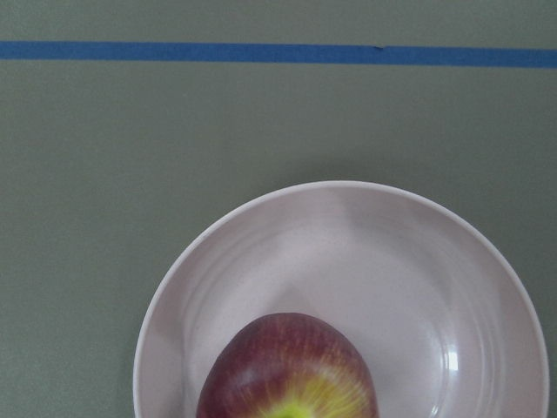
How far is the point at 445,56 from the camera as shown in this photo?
21.5cm

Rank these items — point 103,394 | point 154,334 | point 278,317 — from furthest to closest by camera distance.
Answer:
point 103,394
point 154,334
point 278,317

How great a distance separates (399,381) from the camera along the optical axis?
213 millimetres

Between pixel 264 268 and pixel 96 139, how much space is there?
0.377 feet

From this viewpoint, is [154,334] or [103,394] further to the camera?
[103,394]

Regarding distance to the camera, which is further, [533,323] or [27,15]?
[27,15]

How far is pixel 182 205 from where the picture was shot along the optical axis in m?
0.22

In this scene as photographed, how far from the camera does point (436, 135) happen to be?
0.22 metres

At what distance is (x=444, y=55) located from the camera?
0.704ft

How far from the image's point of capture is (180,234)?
22.0 cm

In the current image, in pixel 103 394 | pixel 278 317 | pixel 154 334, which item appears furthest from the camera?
pixel 103 394

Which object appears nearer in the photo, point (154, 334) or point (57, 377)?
point (154, 334)

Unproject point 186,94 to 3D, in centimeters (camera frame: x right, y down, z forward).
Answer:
(-5.0, -6.3, 21.8)

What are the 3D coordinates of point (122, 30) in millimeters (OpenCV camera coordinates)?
(-84, -97, 218)

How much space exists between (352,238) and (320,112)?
2.72 inches

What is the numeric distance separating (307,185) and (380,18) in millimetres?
102

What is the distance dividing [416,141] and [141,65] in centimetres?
15.4

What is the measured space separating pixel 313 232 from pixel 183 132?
0.290 ft

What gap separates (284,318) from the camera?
0.587 feet

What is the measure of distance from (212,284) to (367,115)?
0.12m

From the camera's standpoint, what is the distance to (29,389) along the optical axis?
0.23m

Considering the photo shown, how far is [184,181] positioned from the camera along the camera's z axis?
219 millimetres

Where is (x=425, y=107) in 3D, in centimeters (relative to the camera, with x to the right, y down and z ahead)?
(7.8, -5.5, 21.6)
